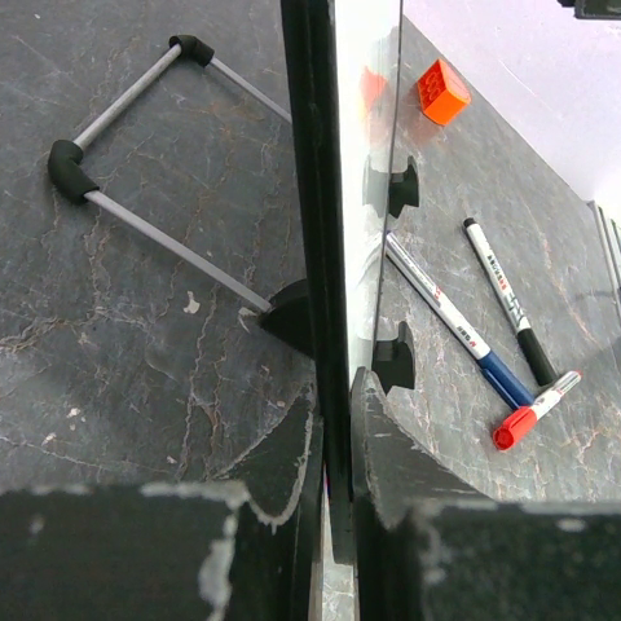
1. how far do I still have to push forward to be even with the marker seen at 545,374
approx. 12.8 centimetres
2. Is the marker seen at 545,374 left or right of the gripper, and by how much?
13.7 centimetres to the right
